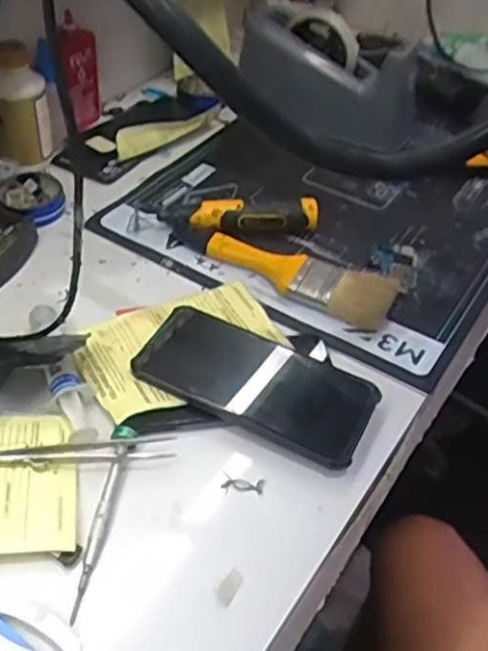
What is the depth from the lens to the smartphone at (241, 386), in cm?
49.4
